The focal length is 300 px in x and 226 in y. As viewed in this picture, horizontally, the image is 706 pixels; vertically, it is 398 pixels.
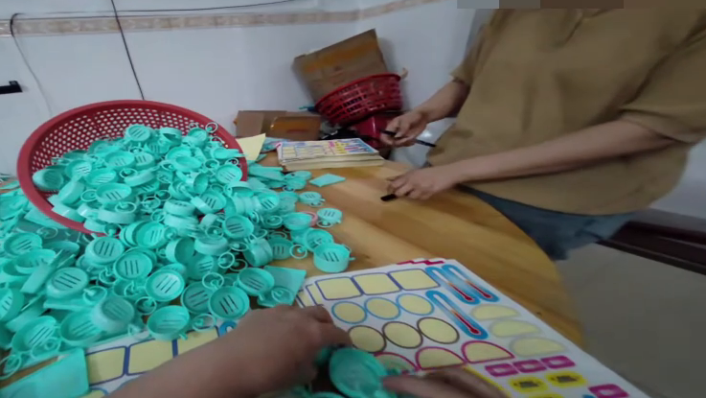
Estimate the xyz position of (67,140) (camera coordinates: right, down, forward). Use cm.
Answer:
(-52.4, -14.9, 42.0)

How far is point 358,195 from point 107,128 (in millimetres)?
574

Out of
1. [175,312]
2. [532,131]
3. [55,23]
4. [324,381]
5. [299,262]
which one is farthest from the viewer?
[55,23]

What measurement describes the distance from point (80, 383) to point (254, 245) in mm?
269

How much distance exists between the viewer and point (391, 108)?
189.8cm

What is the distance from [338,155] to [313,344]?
28.25 inches

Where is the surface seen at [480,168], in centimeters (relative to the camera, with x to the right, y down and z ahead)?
(20.0, -7.1, 63.3)

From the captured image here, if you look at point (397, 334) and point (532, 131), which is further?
point (532, 131)

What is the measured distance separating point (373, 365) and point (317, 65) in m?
1.77

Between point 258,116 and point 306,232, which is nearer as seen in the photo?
point 306,232

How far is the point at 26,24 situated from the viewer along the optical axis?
2.559 ft

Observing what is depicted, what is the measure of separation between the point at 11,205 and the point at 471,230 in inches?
36.78

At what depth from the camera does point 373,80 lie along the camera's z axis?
1.83 meters

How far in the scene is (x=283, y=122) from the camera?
149.6cm

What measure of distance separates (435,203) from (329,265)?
331 mm

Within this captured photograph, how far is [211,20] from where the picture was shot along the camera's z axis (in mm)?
1321

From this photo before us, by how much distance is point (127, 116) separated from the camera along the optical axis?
0.50 meters

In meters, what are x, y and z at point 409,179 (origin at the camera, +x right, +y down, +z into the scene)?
(0.094, -0.050, 0.641)

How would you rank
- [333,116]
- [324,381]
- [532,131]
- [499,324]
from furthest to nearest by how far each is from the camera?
[333,116], [532,131], [499,324], [324,381]

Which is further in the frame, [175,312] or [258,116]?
[258,116]

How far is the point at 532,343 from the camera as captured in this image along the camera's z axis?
38.8 cm

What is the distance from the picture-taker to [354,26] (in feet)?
6.75

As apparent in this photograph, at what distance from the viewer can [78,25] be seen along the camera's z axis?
903 millimetres
